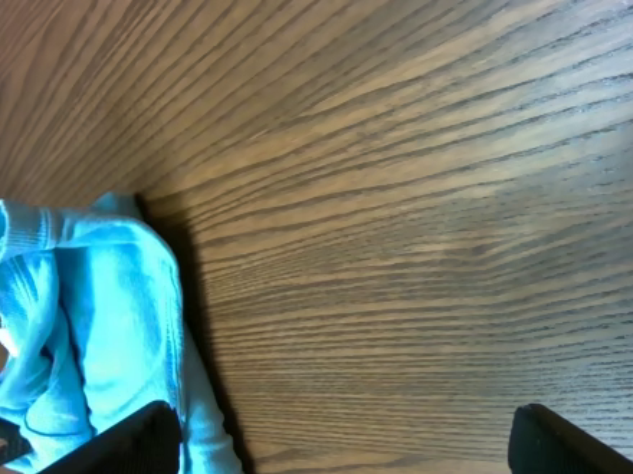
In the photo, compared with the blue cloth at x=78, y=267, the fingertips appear lower.
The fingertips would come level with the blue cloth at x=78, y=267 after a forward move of 16.4cm.
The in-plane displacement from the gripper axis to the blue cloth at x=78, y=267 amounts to 15.2cm to the left and 4.4cm down.
